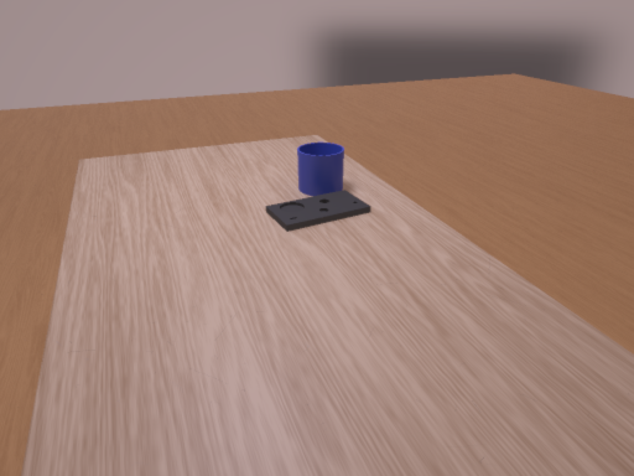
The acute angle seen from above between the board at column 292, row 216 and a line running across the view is 28°.
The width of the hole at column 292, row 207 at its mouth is 4.5 cm.
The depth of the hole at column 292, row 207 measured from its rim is 0.6 cm.
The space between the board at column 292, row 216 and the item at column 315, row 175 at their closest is 1.2 cm.
